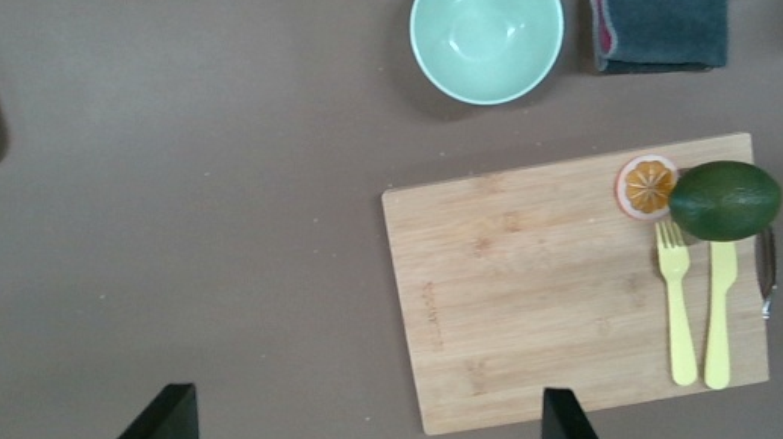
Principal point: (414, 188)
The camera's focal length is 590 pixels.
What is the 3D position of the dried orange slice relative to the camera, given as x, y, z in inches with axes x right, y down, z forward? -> 8.0, -0.3, 20.0
